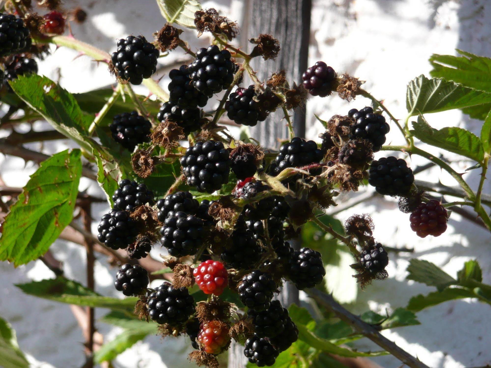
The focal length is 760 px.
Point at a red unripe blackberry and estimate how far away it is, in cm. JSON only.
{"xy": [429, 219], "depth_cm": 29.5}
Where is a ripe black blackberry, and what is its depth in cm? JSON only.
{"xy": [206, 166], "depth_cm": 27.5}
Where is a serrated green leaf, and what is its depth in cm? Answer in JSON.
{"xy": [450, 139], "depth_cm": 30.8}
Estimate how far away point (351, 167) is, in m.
0.270
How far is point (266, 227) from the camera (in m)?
0.286
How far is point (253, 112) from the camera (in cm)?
29.7
